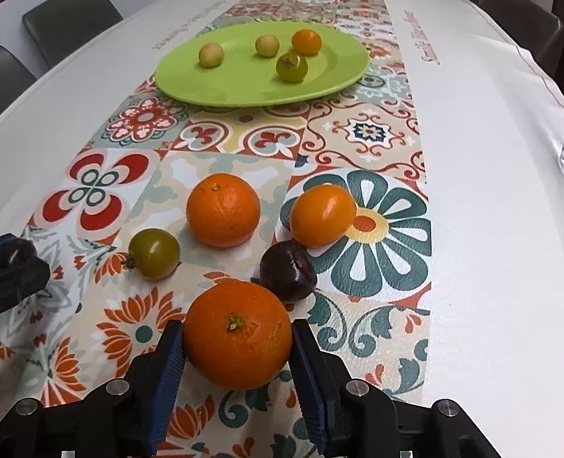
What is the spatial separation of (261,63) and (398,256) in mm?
244

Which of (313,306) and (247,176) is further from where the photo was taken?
(247,176)

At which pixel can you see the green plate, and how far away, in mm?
[346,66], 268 mm

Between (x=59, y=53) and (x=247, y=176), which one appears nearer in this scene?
(x=247, y=176)

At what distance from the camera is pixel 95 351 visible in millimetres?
137

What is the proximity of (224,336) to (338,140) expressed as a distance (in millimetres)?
172

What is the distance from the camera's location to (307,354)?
0.095 metres

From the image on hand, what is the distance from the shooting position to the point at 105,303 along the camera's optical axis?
15.4 centimetres

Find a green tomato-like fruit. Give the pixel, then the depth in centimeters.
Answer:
[154, 252], 14.8 centimeters

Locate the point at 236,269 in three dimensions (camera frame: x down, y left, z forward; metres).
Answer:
(0.021, 0.024, 0.165)

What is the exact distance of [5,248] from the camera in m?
0.113

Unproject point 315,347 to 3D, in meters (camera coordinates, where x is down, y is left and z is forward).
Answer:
(0.038, -0.012, 0.098)

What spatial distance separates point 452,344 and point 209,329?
0.119m

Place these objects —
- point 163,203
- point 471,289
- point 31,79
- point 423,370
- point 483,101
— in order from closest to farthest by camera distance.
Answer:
1. point 423,370
2. point 471,289
3. point 163,203
4. point 483,101
5. point 31,79

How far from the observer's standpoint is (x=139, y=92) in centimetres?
29.6

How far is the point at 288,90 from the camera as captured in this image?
0.250 meters

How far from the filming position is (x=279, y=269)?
0.468 ft

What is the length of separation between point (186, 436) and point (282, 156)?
0.590ft

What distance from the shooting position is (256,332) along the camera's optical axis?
3.89 inches
